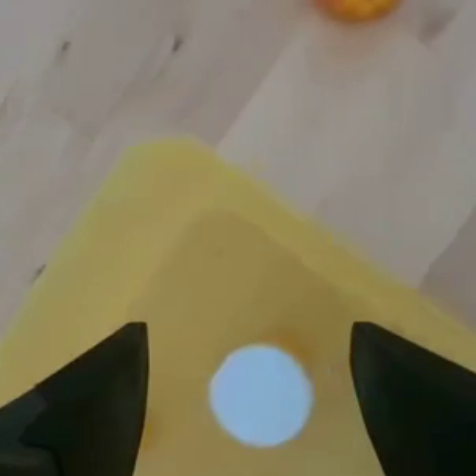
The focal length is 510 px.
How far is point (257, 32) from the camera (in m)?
0.203
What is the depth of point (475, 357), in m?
0.181
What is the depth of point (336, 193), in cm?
19.4
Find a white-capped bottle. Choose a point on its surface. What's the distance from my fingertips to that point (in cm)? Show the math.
Where the fingertips would meet: pixel (253, 347), depth ≈ 11.0 cm
White-capped bottle: pixel (260, 394), depth ≈ 13.3 cm
Forward = object depth - fingertip depth = 13.3 - 11.0 = 2.3 cm
Right of the fingertips ≈ 0.4 cm
Down from the fingertips ≈ 1.7 cm
Total distance = √(forward² + right² + down²) = √(2.3² + 0.4² + 1.7²) = 2.9 cm
